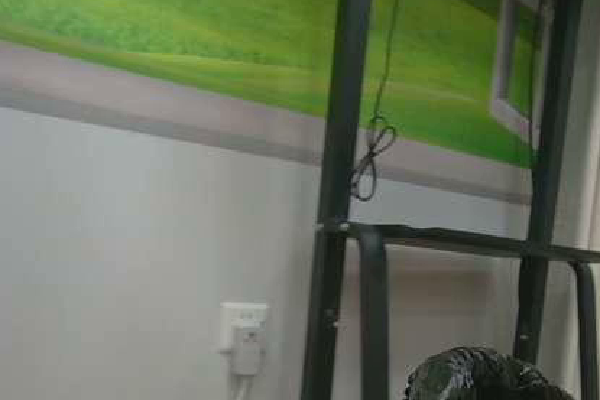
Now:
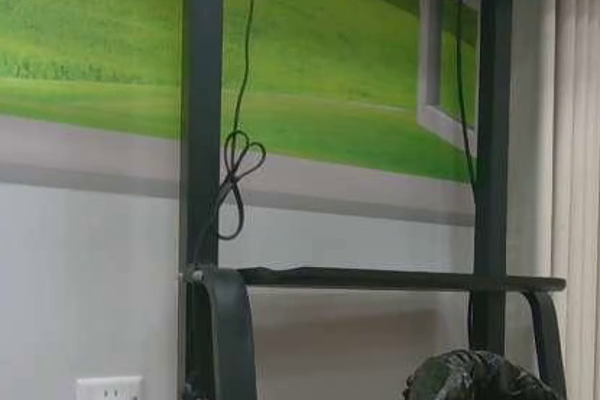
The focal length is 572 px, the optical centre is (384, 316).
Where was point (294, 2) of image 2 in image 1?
[404, 4]
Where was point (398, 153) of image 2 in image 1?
[472, 138]
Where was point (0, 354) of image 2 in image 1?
[171, 277]
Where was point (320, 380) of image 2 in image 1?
[396, 322]
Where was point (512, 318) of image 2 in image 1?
[552, 286]
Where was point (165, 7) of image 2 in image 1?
[308, 4]
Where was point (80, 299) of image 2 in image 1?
[229, 239]
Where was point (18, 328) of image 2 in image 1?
[184, 258]
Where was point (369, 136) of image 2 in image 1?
[451, 122]
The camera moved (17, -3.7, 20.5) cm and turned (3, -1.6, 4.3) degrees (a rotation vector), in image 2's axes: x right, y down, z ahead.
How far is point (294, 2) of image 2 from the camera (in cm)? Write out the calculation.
Same point in image 1: (404, 4)
Lens distortion: small
Corrected for the turn = (404, 4) rotated by (-3, 1.6, -4.3) degrees = (397, 40)
Parallax in x = 397 - 294 = 103 px
Pixels from centre = 397 - 384 = 13 px
Depth = (focal length × move right - pixels from centre × move ahead) / parallax = (572 × 17 - 13 × 20.5) / 103 = (9724 - 266.5) / 103 = 9457.5 / 103 = 91.8 cm
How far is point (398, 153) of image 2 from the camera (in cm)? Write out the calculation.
Same point in image 1: (472, 138)
Lens distortion: small
Corrected for the turn = (472, 138) rotated by (-3, 1.6, -4.3) degrees = (475, 163)
Parallax in x = 475 - 398 = 77 px
Pixels from centre = 475 - 384 = 91 px
Depth = (focal length × move right - pixels from centre × move ahead) / parallax = (572 × 17 - 91 × 20.5) / 77 = (9724 - 1865.5) / 77 = 7858.5 / 77 = 102.1 cm
